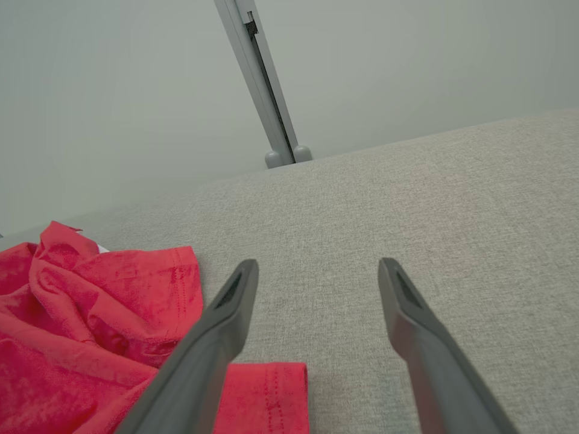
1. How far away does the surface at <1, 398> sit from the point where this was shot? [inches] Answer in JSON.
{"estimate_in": 6.7}
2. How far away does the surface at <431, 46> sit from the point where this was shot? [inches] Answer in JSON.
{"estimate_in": 20.5}
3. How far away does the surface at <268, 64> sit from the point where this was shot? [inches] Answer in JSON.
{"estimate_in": 22.7}
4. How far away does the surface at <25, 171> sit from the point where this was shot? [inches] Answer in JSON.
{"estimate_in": 31.2}
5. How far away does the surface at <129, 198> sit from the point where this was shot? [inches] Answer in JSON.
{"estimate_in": 32.4}
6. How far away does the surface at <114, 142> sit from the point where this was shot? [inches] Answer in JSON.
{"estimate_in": 28.2}
